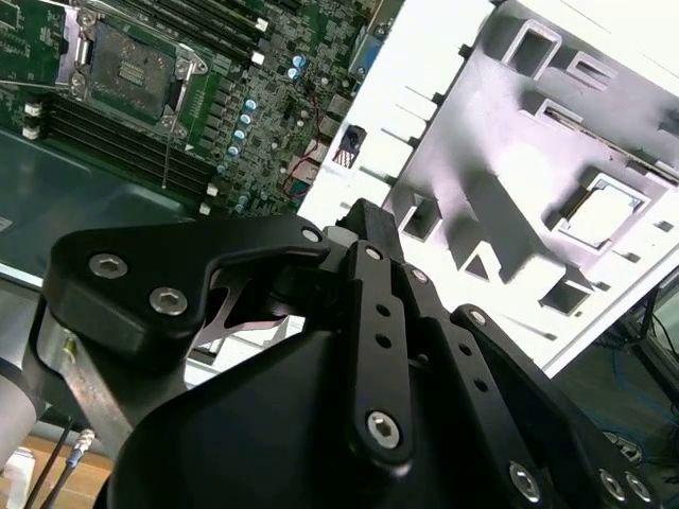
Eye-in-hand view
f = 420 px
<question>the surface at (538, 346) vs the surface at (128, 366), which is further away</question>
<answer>surface at (538, 346)</answer>
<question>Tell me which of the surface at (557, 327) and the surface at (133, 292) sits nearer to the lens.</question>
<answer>surface at (133, 292)</answer>
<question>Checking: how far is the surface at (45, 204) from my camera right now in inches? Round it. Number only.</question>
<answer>12</answer>
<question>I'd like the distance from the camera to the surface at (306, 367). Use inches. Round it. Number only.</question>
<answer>3</answer>
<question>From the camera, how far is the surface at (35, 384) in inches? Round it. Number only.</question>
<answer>3</answer>
